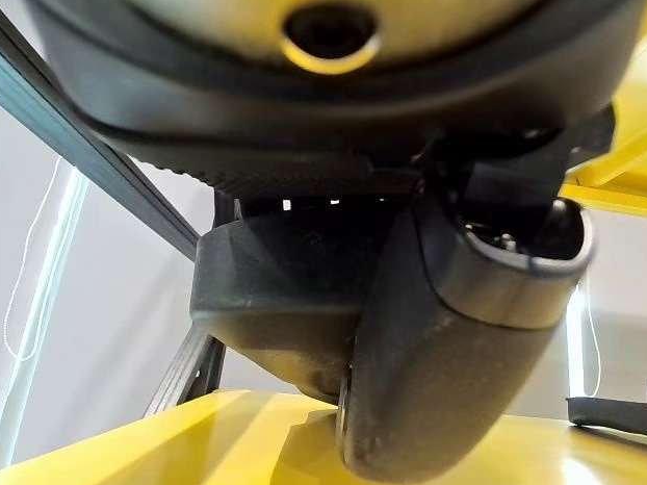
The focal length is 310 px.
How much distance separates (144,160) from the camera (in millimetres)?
68

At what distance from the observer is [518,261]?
5.3 centimetres

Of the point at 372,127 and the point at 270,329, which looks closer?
the point at 372,127

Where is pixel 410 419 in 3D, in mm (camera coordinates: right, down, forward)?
(21, 44, 75)

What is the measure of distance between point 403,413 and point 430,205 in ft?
0.169

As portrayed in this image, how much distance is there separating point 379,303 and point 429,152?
1.55 inches

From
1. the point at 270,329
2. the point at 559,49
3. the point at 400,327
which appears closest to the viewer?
the point at 559,49

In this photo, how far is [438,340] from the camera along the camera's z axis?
0.063 metres

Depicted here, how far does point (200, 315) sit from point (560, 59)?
3.86 inches

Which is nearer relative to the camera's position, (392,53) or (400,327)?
(392,53)

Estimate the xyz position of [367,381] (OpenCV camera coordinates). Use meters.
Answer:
(0.012, 0.037, 0.083)

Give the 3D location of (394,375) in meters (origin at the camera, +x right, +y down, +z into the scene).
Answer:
(0.017, 0.032, 0.073)

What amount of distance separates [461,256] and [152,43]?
0.060 meters

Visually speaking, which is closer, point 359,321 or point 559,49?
point 559,49

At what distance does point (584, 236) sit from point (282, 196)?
6.8 cm

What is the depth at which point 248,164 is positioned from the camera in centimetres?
6.6

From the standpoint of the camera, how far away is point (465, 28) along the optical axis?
4.3cm

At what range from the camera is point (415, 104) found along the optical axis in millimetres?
51

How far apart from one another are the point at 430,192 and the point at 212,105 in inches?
1.68

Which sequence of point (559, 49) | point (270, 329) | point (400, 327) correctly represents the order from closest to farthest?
1. point (559, 49)
2. point (400, 327)
3. point (270, 329)

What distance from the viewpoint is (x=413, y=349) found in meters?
0.067

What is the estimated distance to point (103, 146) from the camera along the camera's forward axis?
0.616 feet

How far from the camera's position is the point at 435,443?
76 millimetres
